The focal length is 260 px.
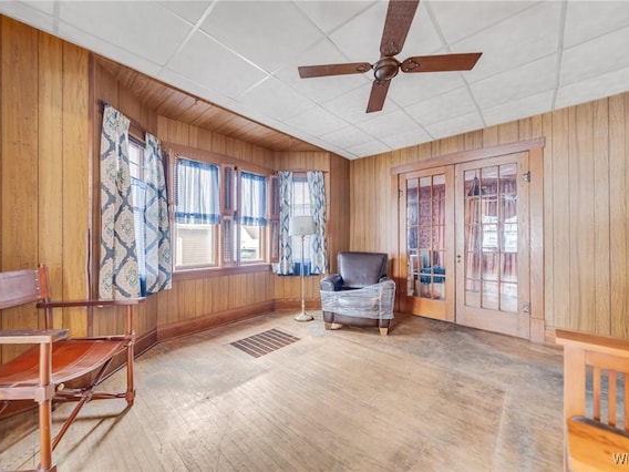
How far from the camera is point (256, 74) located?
91.2 inches

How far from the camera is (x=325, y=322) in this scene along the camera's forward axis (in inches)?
140

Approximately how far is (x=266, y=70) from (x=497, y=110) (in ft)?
8.27

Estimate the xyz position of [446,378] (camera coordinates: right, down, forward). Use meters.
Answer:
(1.16, 1.24, 2.24)

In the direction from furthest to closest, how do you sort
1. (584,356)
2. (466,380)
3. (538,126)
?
1. (538,126)
2. (466,380)
3. (584,356)

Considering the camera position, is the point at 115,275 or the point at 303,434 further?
the point at 115,275

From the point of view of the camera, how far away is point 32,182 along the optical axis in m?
1.99

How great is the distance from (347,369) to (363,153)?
3344 millimetres

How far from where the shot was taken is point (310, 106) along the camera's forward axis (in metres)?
2.87

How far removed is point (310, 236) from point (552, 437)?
11.3 feet

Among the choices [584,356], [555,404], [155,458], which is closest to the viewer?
[584,356]

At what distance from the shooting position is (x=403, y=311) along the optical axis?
416 cm

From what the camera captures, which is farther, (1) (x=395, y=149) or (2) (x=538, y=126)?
(1) (x=395, y=149)

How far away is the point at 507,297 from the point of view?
10.5ft

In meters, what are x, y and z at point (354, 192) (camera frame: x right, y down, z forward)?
(0.76, -0.80, 4.80)

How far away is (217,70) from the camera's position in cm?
226

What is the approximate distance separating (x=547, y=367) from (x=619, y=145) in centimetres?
230

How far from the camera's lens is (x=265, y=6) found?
5.32ft

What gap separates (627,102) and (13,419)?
18.7 feet

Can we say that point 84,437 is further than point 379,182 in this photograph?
No

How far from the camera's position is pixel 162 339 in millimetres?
3151

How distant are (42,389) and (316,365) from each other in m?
1.87

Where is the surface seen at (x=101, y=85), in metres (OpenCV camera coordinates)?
(-1.85, -1.31, 2.38)
